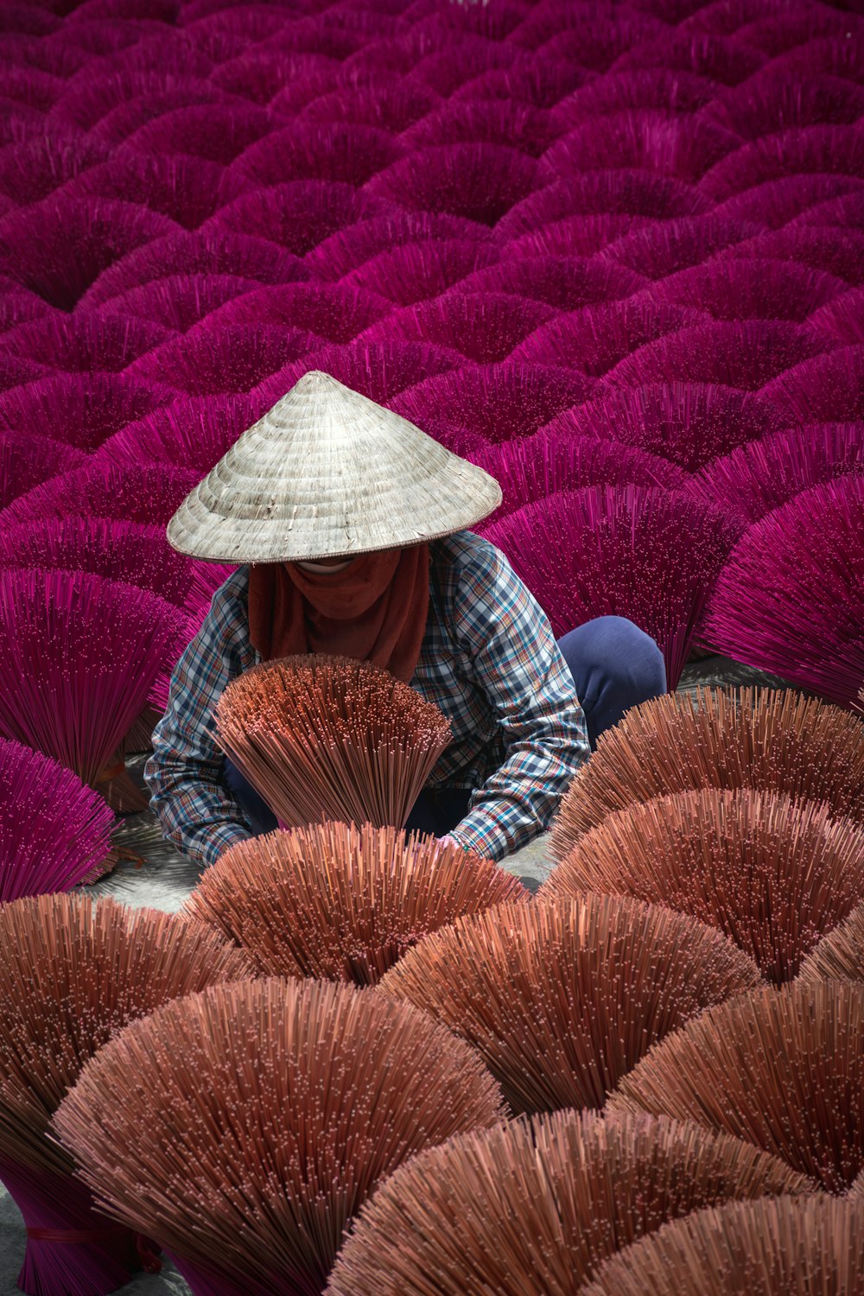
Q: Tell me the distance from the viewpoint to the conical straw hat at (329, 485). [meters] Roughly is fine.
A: 2.87
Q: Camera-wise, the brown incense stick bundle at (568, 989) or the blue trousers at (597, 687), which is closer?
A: brown incense stick bundle
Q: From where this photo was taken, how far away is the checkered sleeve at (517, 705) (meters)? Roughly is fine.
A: 2.95
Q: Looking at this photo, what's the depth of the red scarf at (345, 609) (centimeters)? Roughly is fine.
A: 296
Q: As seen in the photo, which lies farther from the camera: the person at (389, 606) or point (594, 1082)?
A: person at (389, 606)
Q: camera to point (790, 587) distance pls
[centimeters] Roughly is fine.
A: 332
